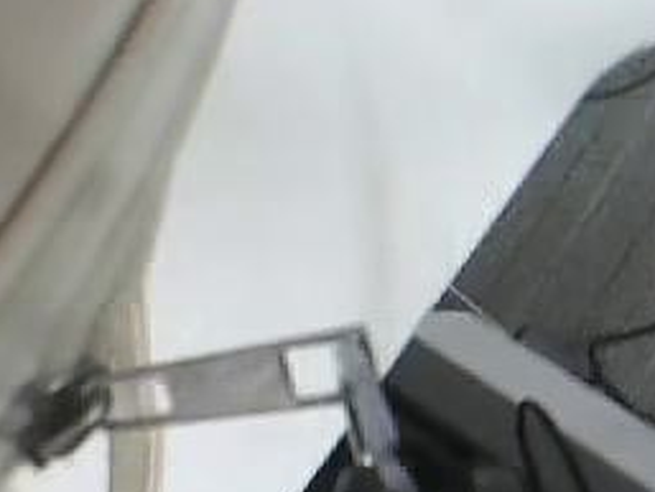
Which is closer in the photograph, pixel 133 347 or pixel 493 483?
pixel 493 483

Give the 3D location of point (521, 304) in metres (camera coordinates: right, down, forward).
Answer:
(0.206, 0.063, 1.326)

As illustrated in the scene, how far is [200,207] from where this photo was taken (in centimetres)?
28.3

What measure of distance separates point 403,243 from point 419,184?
1.5 centimetres

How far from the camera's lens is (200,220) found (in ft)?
0.930

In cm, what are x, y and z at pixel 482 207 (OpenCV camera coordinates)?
(3.9, -1.0, 31.1)

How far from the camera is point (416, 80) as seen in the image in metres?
0.304

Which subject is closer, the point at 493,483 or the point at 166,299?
the point at 493,483

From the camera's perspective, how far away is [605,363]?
136.3 centimetres

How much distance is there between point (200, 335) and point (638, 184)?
115.8 centimetres

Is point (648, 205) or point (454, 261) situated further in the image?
point (648, 205)

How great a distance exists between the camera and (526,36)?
0.315 meters

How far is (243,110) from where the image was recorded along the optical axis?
0.287 meters

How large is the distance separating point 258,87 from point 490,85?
0.062 m

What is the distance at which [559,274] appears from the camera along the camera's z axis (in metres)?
1.341

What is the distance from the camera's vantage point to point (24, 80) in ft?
0.771

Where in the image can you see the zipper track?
[115, 72]

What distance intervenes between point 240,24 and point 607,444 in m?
0.501
